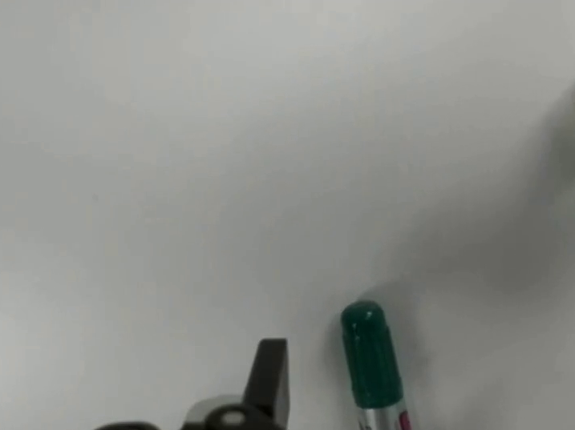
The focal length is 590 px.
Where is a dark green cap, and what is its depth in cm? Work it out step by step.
Position in the image: (377, 385)
Endpoints: (360, 301), (381, 408)
Apparent size = √((381 - 360)² + (408 - 301)²) = 109 px
Physical size ≈ 3.6 cm
Depth = focal length × physical size / apparent size = 590 × 3.6 / 109 = 19.5 cm
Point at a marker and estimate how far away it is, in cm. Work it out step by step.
Position in the image: (384, 421)
Endpoints: (355, 404), (403, 394)
Apparent size = √((403 - 355)² + (404 - 394)²) = 49 px
Physical size ≈ 1.6 cm
Depth = focal length × physical size / apparent size = 590 × 1.6 / 49 = 19.3 cm
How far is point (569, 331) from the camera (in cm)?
20.4
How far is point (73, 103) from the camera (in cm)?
18.6
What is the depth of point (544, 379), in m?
0.209
